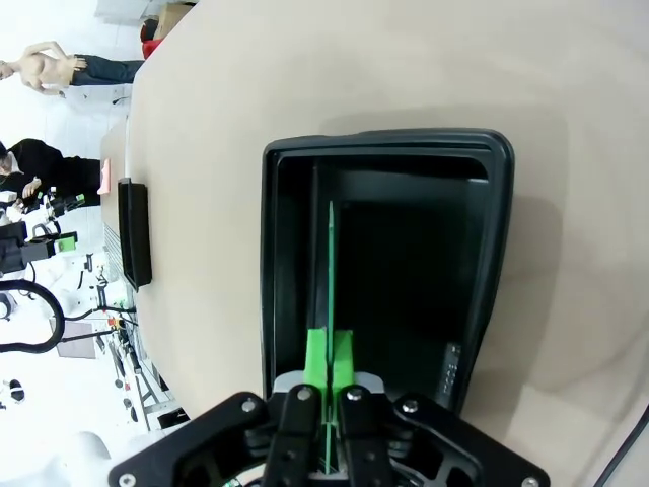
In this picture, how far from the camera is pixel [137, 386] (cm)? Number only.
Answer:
160.6
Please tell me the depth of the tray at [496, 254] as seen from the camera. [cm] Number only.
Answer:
10.5
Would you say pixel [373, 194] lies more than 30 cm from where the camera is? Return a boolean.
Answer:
False
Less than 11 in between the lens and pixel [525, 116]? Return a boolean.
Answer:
True
